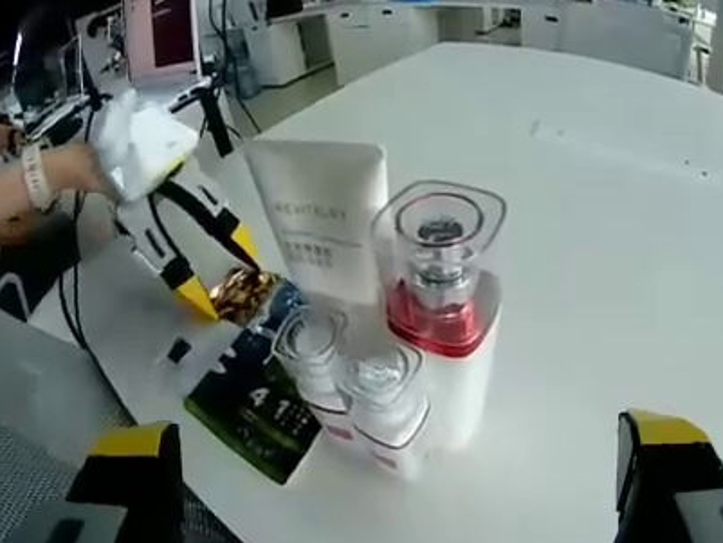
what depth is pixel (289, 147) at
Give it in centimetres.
12 cm
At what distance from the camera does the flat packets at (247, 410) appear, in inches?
10 in
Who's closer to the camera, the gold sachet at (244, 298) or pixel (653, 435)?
pixel (653, 435)
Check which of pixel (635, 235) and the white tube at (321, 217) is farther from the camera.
pixel (635, 235)
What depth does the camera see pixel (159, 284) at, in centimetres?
38 cm
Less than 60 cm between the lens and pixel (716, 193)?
yes
